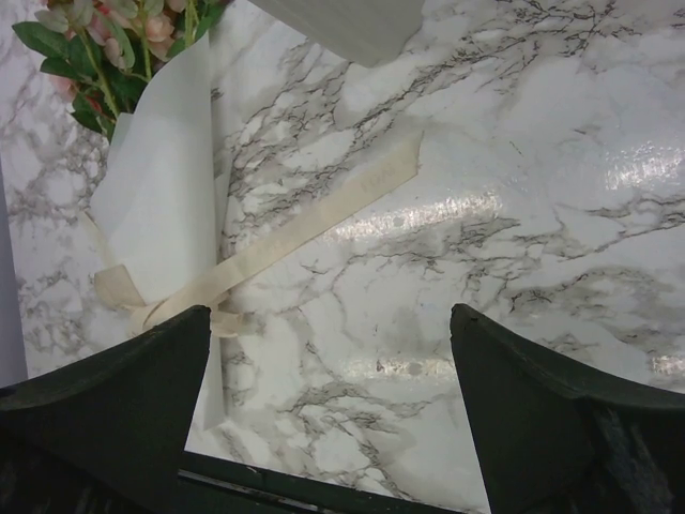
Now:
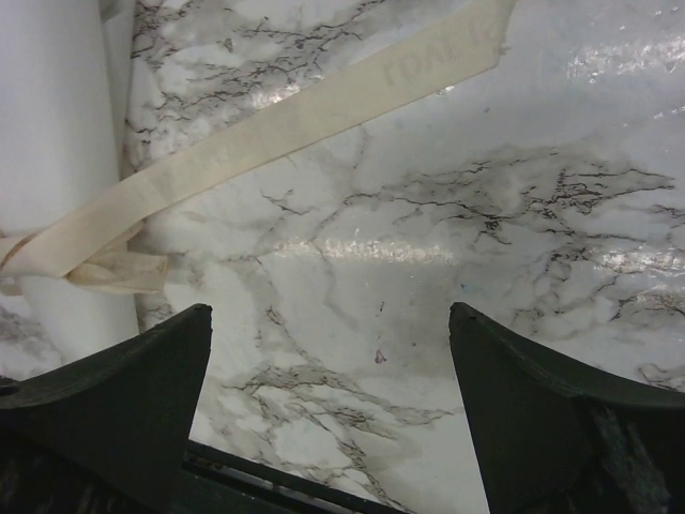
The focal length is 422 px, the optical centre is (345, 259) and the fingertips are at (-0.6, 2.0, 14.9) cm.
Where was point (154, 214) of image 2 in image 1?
[236, 286]
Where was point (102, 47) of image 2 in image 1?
[212, 191]
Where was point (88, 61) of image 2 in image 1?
[206, 198]
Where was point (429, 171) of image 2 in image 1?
[392, 236]
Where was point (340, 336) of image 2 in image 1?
[353, 355]
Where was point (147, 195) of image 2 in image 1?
[232, 273]
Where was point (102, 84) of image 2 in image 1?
[211, 210]
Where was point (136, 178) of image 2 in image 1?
[226, 262]
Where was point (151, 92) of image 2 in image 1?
[237, 213]
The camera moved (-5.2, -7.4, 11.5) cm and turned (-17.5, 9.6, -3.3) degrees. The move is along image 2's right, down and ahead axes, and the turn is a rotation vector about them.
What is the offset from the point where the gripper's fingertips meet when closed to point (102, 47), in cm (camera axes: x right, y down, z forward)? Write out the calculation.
In image 1: (212, 191)
Lens distortion: small, but the shift is too small to rely on once the turn is undone
Depth ≈ 22.0 cm
Right of the camera ≈ -12.9 cm
Down from the camera ≈ -11.2 cm
From the fingertips = (right, down, depth) - fingertips = (-12.9, -11.2, 22.0) - (-0.6, 2.0, 14.9) = (-12.3, -13.2, 7.1) cm
Between the fingers? no
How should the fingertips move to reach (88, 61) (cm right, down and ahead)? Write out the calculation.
In image 1: (206, 198)
Lens distortion: small, but the shift is too small to rely on once the turn is undone
Depth ≈ 21.5 cm
Right of the camera ≈ -13.3 cm
Down from the camera ≈ -10.2 cm
From the fingertips = (right, down, depth) - fingertips = (-13.3, -10.2, 21.5) - (-0.6, 2.0, 14.9) = (-12.7, -12.2, 6.6) cm
Between the fingers? no
